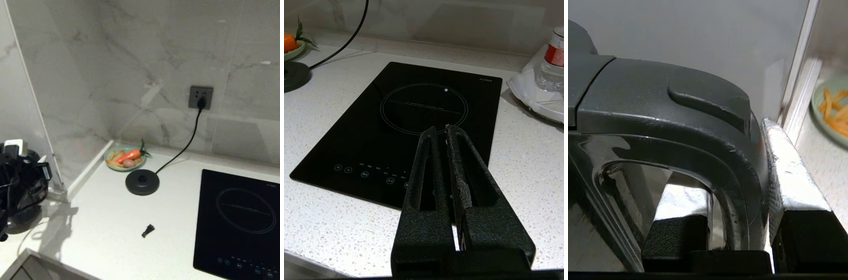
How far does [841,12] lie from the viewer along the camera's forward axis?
1.370 feet

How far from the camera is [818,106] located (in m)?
0.462

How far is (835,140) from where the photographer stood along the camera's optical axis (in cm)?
41.8

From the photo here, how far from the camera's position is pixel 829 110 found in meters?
0.445

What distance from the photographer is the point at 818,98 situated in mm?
475

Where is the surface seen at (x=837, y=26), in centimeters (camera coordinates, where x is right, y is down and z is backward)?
(22.5, -19.8, -43.3)

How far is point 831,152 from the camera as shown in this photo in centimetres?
40.3

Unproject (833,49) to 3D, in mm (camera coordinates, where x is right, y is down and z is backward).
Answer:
(232, -167, -456)

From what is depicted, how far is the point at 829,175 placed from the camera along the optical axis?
1.230ft

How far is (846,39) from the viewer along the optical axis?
43.8cm

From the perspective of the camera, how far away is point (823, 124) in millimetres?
417
